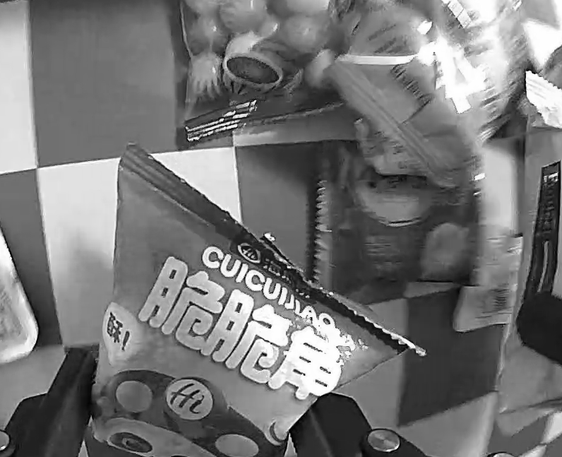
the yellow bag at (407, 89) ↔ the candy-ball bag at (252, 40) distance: 6 cm.
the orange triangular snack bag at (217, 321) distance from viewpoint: 8 cm.
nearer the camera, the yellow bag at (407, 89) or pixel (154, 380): Pixel (154, 380).
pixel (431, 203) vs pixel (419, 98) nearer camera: Pixel (419, 98).
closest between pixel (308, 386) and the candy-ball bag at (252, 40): Pixel (308, 386).
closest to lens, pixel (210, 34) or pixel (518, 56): Pixel (210, 34).
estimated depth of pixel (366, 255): 18 cm.
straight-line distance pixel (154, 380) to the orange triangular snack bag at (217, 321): 2 cm.
